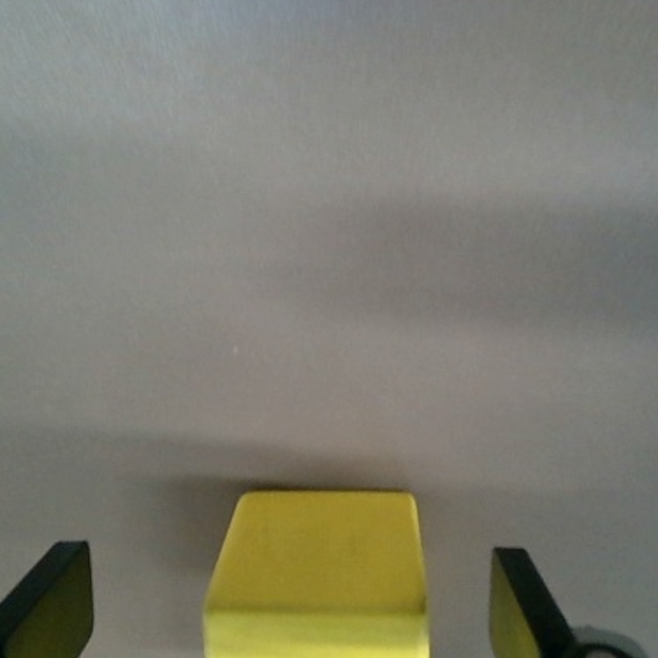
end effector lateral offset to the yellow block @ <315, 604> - Right by 0.5 centimeters.
